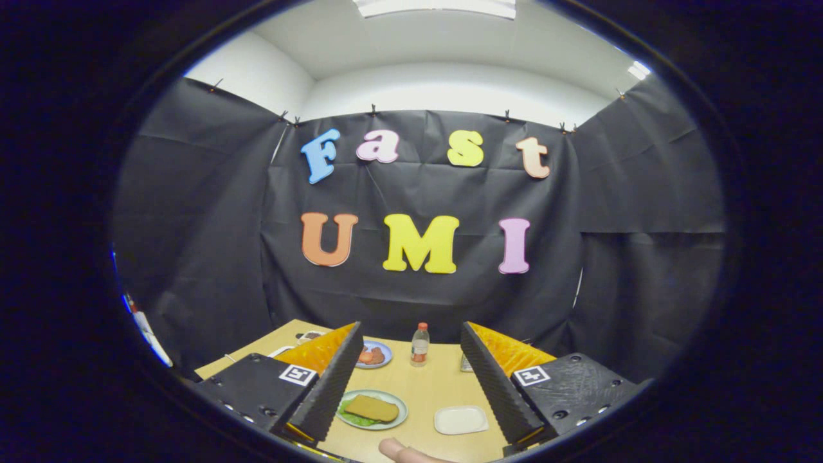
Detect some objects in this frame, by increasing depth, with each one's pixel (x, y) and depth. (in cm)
1. clear bottle: [420, 339]; 62.0 cm
2. pink letter: [514, 229]; 93.1 cm
3. orange letter: [532, 150]; 93.7 cm
4. black curtain: [479, 170]; 97.2 cm
5. yellow letter: [437, 241]; 97.5 cm
6. yellow letter: [465, 150]; 97.7 cm
7. orange letter: [313, 222]; 99.1 cm
8. pink letter: [380, 145]; 100.6 cm
9. blue letter: [319, 150]; 101.4 cm

